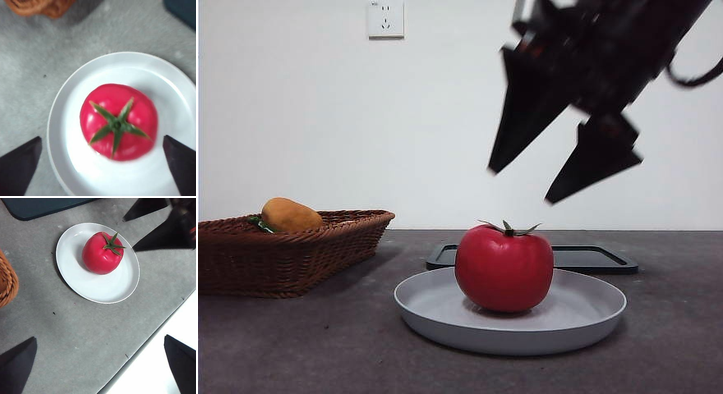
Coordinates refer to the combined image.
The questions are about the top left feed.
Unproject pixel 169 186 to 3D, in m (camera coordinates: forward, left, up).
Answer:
(0.193, -0.075, -0.093)

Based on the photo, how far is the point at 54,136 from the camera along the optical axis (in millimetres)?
240

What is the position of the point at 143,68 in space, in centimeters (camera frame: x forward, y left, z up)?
(22.8, -5.6, 3.7)

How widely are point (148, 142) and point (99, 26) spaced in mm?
183

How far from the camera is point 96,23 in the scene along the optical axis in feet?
0.887

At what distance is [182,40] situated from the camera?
0.226m

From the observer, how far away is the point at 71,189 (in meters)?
0.216

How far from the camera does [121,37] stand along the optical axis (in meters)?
0.253

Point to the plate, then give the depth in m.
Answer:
[180,98], 0.207 m

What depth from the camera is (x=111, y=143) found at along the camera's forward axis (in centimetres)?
16.8

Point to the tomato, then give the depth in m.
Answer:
(119, 121), 0.167 m

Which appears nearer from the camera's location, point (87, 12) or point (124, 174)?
point (124, 174)

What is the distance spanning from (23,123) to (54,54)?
4.43 inches

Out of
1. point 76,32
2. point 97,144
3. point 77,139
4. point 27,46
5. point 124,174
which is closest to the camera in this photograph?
point 97,144

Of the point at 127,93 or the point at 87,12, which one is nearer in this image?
the point at 127,93

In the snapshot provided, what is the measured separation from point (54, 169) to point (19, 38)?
222 mm

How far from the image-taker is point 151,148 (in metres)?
0.171

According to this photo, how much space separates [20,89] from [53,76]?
5.9 cm

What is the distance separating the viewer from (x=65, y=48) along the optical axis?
279 millimetres
